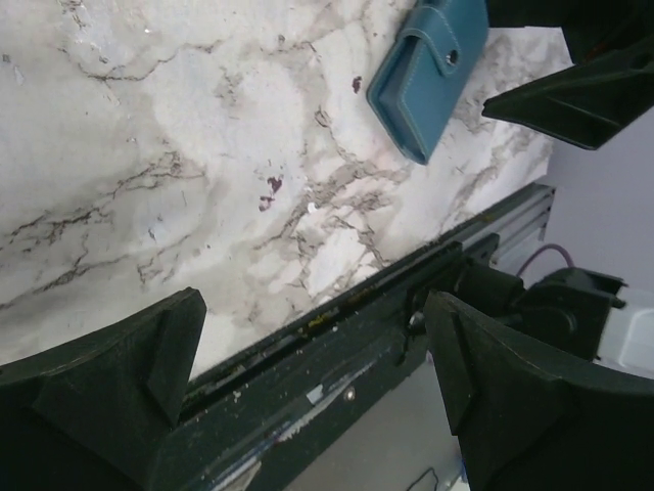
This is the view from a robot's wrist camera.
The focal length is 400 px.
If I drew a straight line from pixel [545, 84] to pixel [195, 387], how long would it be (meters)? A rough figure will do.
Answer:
Roughly 0.26 m.
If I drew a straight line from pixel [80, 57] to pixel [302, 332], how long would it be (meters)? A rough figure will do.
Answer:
Roughly 0.20 m.
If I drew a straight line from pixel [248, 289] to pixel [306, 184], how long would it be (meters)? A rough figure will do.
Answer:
Roughly 0.07 m.
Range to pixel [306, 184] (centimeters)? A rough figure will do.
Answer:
Roughly 23 cm.
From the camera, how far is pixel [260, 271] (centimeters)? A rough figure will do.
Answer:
Roughly 22 cm.
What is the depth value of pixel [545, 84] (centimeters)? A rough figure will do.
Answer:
Roughly 23 cm.
